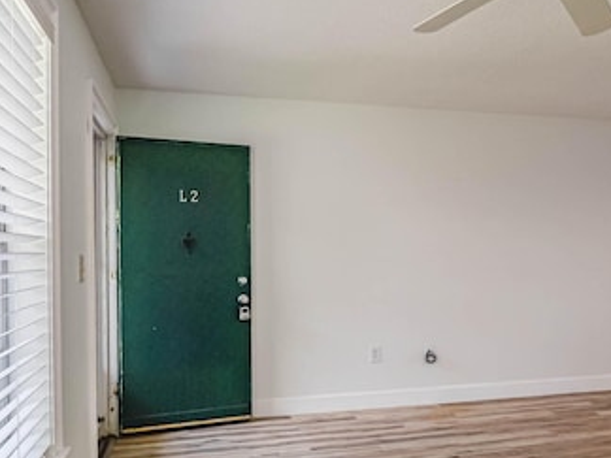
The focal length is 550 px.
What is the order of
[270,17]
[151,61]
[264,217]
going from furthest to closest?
[264,217]
[151,61]
[270,17]

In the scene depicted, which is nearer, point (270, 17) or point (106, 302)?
point (270, 17)

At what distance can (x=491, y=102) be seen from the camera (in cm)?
436

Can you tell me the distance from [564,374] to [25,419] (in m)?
4.33

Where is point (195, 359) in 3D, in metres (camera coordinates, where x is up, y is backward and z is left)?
(-0.97, -4.06, 0.79)

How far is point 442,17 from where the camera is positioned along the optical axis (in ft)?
7.23

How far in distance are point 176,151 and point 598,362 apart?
4066 millimetres

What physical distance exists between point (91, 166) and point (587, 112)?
12.9 ft

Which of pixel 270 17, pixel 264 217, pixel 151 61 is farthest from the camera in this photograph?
pixel 264 217

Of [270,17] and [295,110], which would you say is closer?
[270,17]

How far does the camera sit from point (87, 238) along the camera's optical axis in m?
2.88

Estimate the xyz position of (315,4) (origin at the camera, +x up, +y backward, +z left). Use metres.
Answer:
(1.06, -2.73, -0.07)

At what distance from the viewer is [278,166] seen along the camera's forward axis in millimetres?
4363

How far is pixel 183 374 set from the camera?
4048 mm

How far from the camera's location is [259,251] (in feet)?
14.1

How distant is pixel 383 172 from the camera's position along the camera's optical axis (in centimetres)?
448

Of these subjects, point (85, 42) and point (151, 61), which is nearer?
point (85, 42)

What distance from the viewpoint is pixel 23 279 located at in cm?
199

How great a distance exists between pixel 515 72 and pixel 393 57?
89 centimetres

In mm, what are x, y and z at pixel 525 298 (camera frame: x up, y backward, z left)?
(-620, -4613, -1951)

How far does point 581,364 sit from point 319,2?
389 centimetres

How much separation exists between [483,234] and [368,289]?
44.5 inches

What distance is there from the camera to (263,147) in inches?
172
